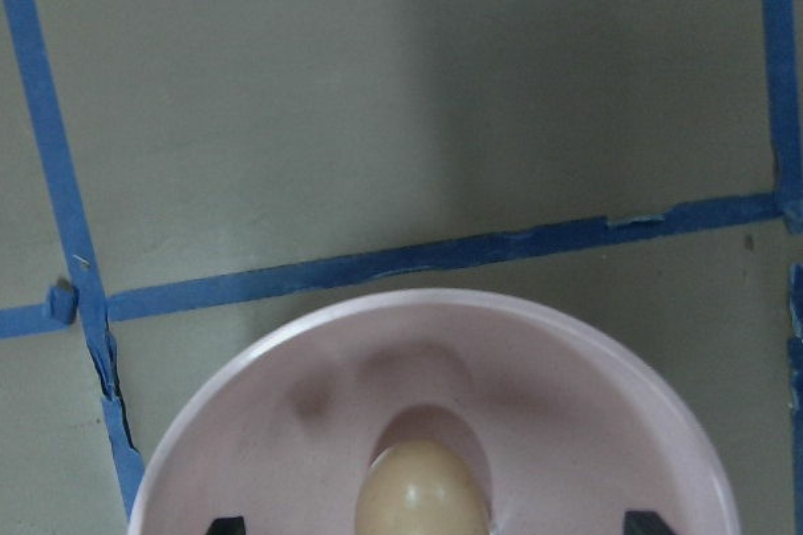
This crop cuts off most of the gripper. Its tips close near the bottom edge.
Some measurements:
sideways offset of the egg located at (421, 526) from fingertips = Left by 0.1 cm.
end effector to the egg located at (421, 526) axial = 2.0 cm.
